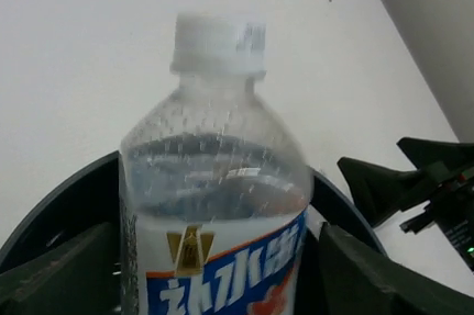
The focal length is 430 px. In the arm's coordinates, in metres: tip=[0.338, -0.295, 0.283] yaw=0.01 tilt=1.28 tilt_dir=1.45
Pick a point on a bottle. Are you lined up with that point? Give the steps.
Bottle: pixel (215, 179)
Where the gripper would land if lowered vertically: (215, 234)
Error right in the picture ≈ -0.010 m
Error up in the picture ≈ 0.009 m
Picture right, in the arm's axes = (cos(yaw), sin(yaw)) = (cos(0.01), sin(0.01)) = (1.000, 0.010)
Picture up, in the arm's axes = (-sin(yaw), cos(yaw)) = (-0.010, 1.000)
Move = error right * picture right + error up * picture up = -0.010 * (1.000, 0.010) + 0.009 * (-0.010, 1.000) = (-0.010, 0.009) m
New position = tip + move = (0.338, -0.295) + (-0.010, 0.009) = (0.328, -0.286) m
Length of the move = sqrt((-0.010)^2 + 0.009^2) = 0.013 m
Lined up (within 0.02 m)? 0.013 < 0.02, so yes
